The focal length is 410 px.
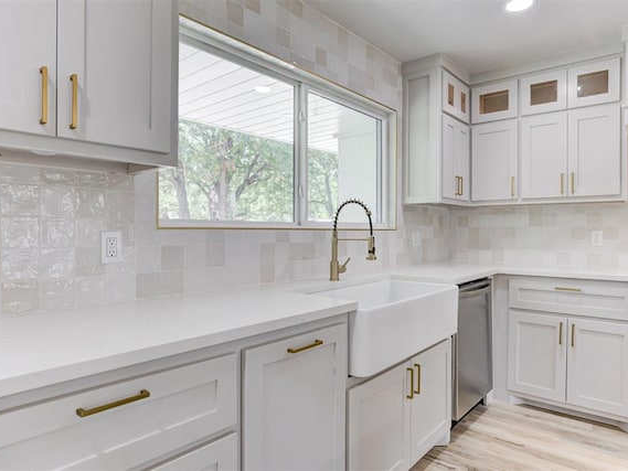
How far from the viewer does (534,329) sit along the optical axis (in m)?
2.76

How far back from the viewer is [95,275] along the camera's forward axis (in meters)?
1.44

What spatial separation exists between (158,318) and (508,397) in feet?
8.62

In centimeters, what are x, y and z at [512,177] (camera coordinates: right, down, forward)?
(151, -45, 309)

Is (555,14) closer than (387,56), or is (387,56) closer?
(555,14)

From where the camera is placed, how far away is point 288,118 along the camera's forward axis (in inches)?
90.1

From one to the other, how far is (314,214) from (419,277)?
2.38 ft

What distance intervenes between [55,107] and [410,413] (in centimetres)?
179

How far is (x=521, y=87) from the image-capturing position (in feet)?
9.98

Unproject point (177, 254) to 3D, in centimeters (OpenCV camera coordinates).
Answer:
(-55, 8, 169)

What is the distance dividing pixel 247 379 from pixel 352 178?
1.91m

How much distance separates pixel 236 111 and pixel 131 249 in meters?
0.88

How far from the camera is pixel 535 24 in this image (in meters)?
2.47

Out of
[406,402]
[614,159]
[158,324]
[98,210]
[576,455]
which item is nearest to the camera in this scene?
[158,324]

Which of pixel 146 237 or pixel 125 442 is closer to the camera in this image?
pixel 125 442

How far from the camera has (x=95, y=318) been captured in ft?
4.06

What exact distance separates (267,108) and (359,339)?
1.32 m

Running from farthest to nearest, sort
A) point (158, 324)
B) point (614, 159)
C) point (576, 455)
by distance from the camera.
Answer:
point (614, 159)
point (576, 455)
point (158, 324)

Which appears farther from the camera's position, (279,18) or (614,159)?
(614,159)

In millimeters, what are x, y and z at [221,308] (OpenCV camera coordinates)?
(-310, 244, 1399)

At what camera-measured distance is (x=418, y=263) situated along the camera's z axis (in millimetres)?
3247

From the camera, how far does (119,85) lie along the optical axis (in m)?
1.19

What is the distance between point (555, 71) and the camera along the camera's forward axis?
290 cm
